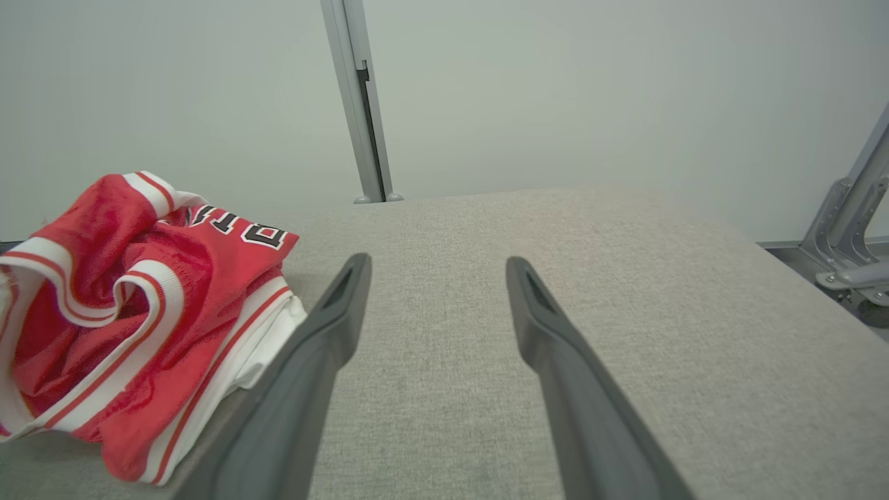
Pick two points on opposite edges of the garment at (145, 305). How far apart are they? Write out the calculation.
Physical span ≈ 14.6 cm
Edges: (102, 443), (182, 192)
Span in pixels = √((182 - 102)² + (443 - 192)²) = 263 px
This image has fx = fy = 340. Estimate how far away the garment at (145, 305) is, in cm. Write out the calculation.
Depth = focal length × physical span / span in pixels = 340 × 14.6 / 263 = 18.9 cm
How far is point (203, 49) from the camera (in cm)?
57.7
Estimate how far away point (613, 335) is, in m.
0.223
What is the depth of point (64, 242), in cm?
17.3
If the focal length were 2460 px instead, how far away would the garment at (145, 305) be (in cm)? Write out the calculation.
Depth = focal length × physical span / span in pixels = 2460 × 14.6 / 263 = 136.6 cm
